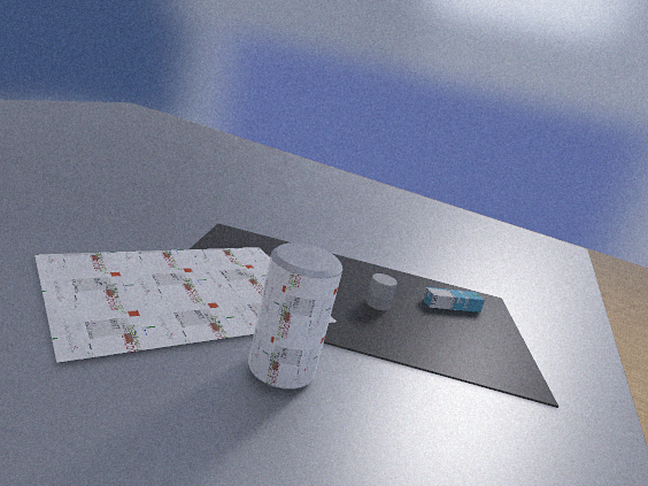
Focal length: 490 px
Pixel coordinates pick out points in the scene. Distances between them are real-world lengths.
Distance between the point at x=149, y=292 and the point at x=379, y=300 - 283 mm
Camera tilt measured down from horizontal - 20 degrees
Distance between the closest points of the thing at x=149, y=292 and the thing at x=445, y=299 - 162 mm
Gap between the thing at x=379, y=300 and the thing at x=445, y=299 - 62 mm
